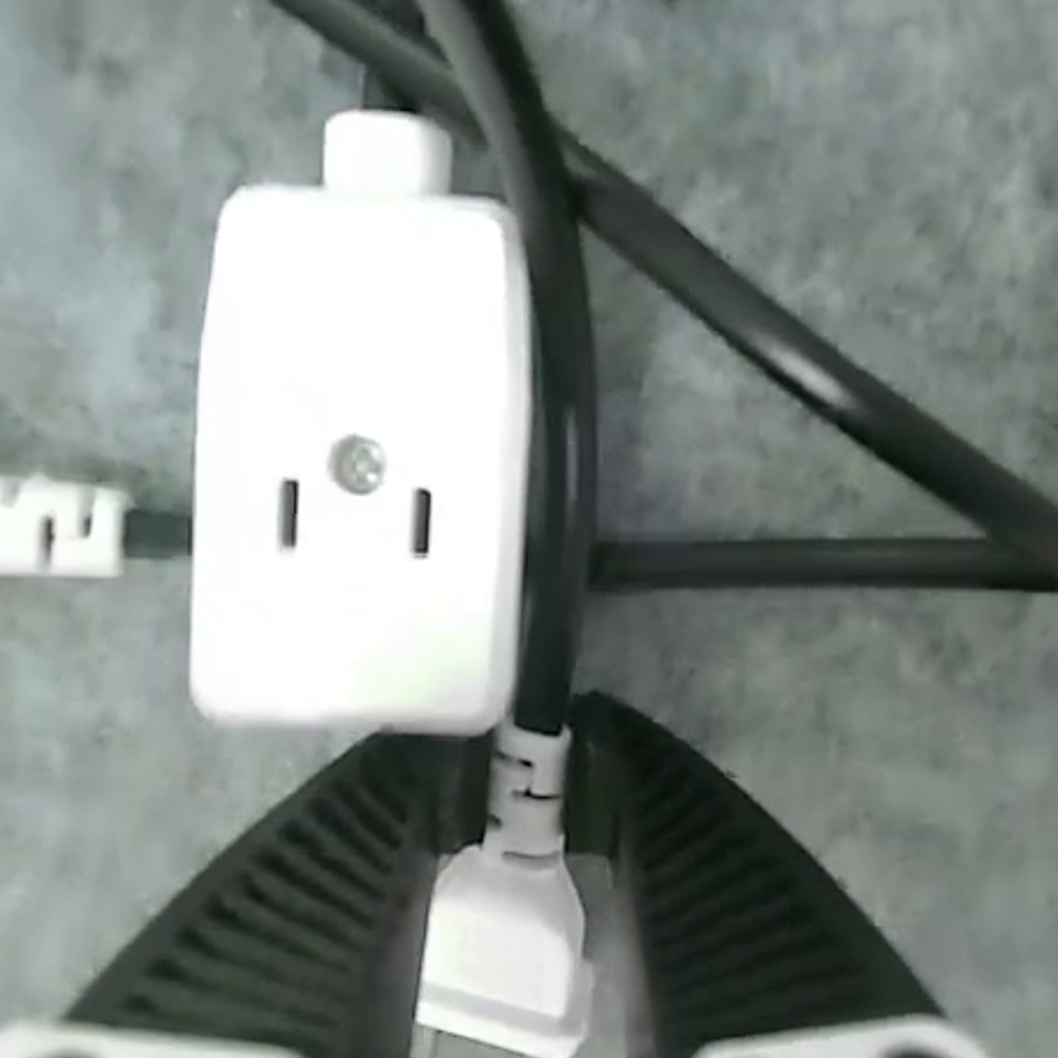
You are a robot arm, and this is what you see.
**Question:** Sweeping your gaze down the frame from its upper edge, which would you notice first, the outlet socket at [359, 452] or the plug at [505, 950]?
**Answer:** the outlet socket

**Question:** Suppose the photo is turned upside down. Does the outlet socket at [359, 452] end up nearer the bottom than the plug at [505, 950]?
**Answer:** yes

